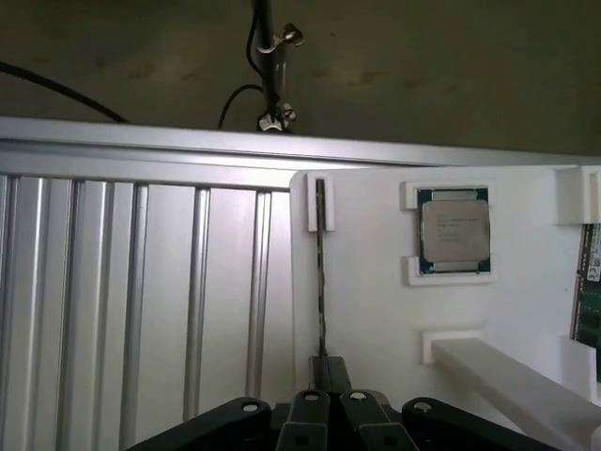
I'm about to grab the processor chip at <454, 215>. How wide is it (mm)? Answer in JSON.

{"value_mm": 43}

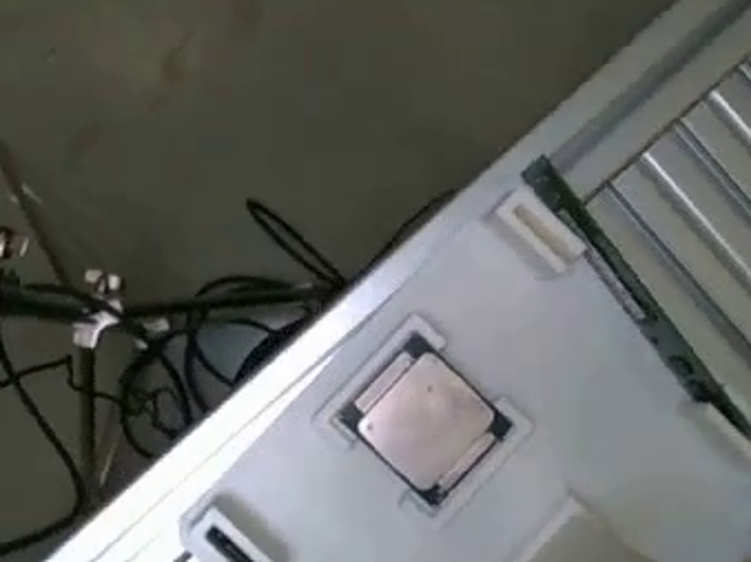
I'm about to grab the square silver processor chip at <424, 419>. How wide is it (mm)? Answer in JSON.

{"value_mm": 50}

